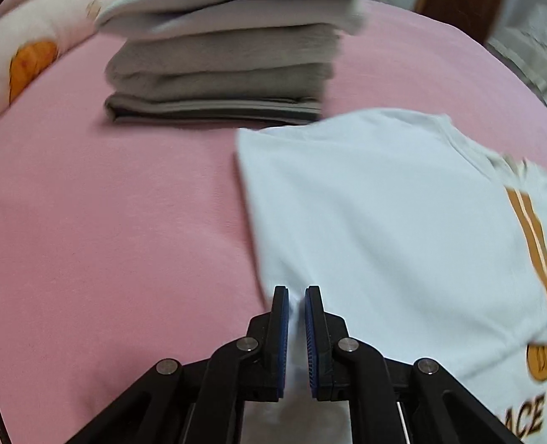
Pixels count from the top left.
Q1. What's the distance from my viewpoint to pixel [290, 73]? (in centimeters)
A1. Around 20.3 cm

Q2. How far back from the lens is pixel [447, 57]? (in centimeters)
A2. Around 43.4 cm

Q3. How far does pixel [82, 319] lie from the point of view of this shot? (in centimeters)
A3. Around 11.8 cm

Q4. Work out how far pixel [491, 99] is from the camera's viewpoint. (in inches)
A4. Around 12.8 in

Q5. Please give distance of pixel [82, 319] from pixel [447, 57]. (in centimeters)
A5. Around 78.5 cm

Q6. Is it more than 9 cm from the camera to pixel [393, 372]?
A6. No

